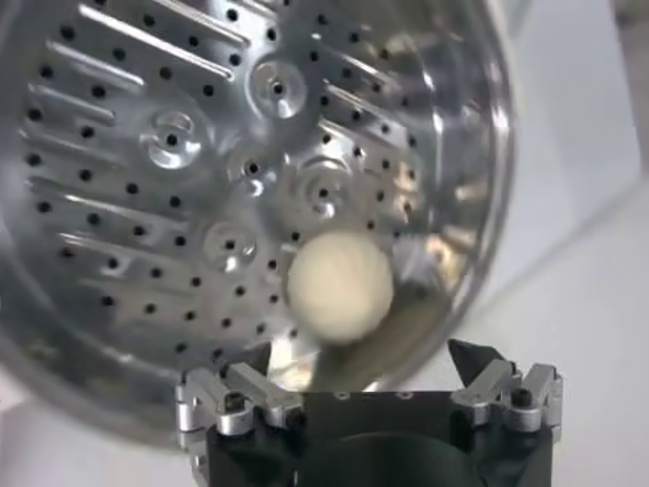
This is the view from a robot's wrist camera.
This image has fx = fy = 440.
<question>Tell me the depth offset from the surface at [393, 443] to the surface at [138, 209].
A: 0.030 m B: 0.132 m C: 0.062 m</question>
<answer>B</answer>
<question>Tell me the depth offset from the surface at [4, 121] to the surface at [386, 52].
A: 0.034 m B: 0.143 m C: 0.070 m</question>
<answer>C</answer>
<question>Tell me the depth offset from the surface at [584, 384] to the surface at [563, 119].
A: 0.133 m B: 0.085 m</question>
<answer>A</answer>
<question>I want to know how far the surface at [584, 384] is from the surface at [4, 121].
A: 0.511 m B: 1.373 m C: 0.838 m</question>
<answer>A</answer>
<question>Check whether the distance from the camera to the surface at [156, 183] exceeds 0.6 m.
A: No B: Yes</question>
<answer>A</answer>
